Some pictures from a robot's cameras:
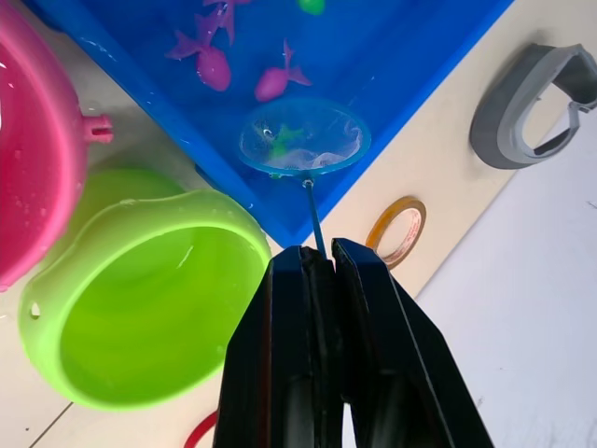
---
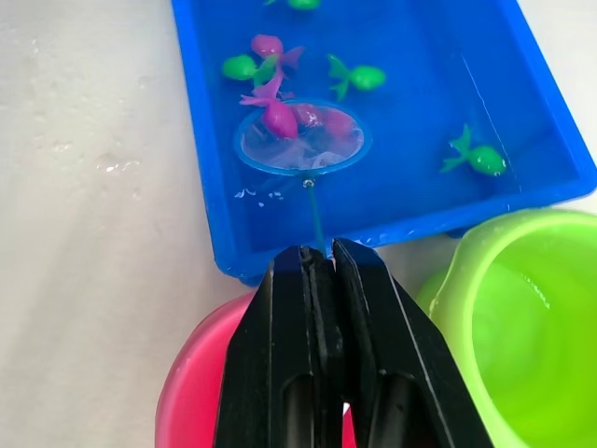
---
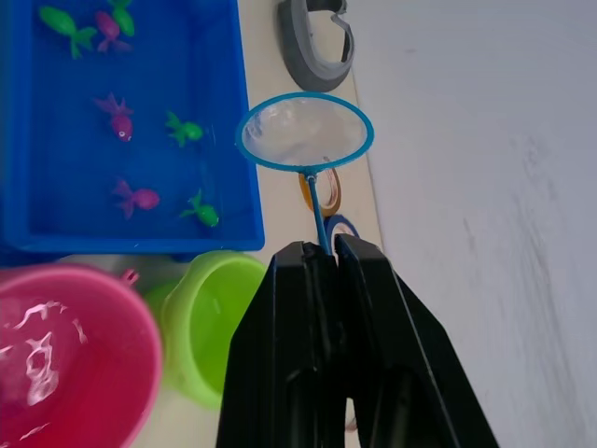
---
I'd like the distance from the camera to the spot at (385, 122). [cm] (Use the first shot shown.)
Approximately 25.7 centimeters.

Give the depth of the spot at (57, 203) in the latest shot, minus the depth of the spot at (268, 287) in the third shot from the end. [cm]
16.9 centimeters.

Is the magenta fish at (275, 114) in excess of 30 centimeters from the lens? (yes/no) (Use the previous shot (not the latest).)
No.

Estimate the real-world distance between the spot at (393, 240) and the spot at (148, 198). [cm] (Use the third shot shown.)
Approximately 47.4 centimeters.

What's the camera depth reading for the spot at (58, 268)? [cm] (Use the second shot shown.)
Approximately 23.9 centimeters.

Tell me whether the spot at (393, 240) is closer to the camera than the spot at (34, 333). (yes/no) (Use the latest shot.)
No.

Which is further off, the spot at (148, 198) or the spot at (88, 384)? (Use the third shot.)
The spot at (148, 198).

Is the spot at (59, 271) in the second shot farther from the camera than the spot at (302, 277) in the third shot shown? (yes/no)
Yes.

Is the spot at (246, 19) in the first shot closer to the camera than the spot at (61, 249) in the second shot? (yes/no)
Yes.

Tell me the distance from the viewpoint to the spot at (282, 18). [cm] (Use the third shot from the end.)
Approximately 22.1 centimeters.

